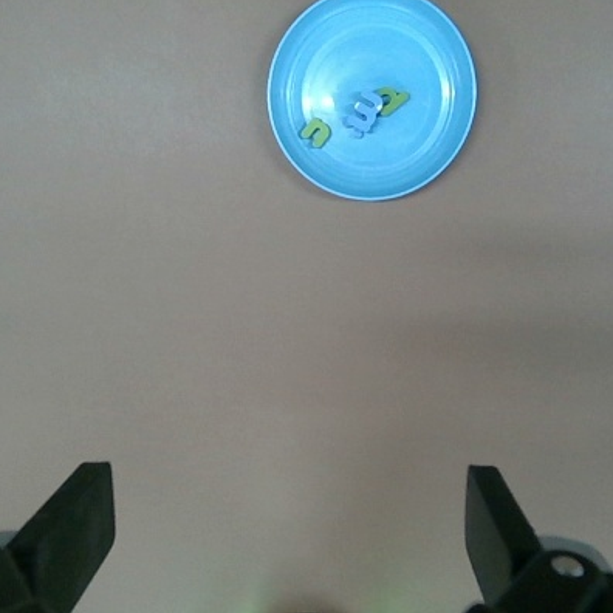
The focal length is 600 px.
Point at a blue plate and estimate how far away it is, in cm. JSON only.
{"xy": [372, 84], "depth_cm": 59.0}
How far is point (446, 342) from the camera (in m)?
0.641
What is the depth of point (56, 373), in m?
0.667
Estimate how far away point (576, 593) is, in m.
0.097
